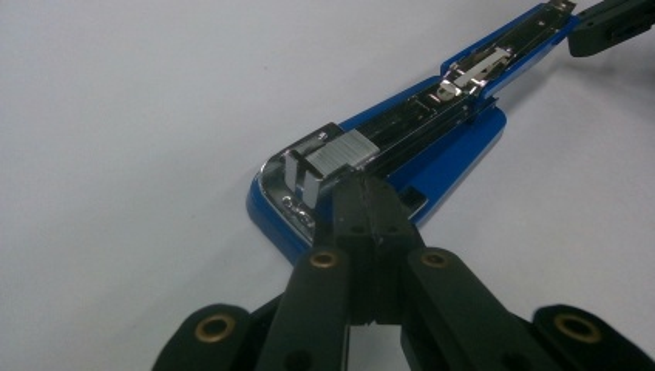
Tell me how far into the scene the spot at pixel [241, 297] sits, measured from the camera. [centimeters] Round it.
approximately 11 cm
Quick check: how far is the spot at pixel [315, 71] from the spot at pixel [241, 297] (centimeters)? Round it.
approximately 13 cm
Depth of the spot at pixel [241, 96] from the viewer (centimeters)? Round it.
approximately 17 cm
